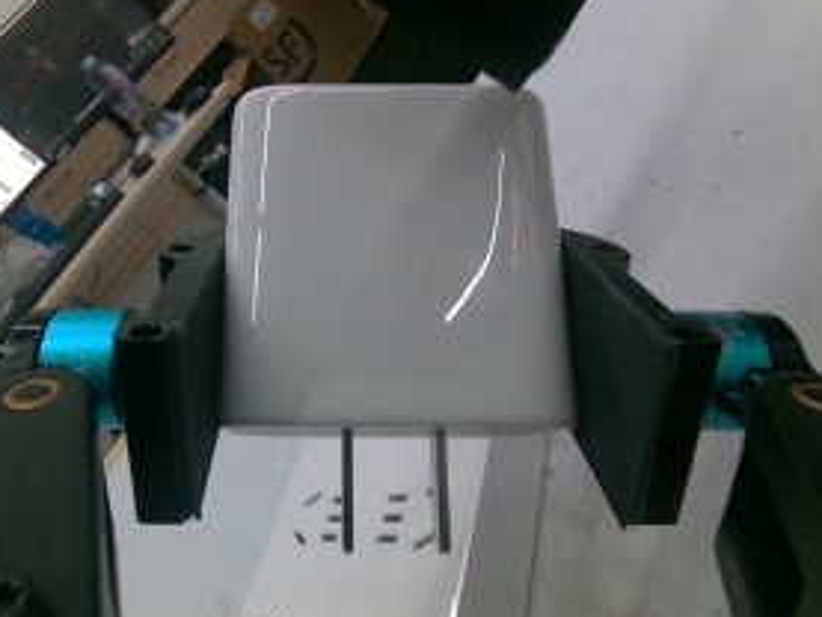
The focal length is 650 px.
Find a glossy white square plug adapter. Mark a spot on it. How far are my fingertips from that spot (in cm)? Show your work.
Where the fingertips would meet: at (388, 308), depth ≈ 11.2 cm
Glossy white square plug adapter: at (396, 301), depth ≈ 7.3 cm
Ahead = object depth - fingertip depth = 7.3 - 11.2 = -3.9 cm
Right of the fingertips ≈ -0.3 cm
Down from the fingertips ≈ -0.3 cm
Straight-line distance = sqrt(ahead^2 + right^2 + down^2) = sqrt((-3.9)^2 + (-0.3)^2 + (-0.3)^2) = 3.9 cm
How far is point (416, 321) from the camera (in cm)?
7.2
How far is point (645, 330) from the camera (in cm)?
6.1
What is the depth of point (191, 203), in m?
1.950
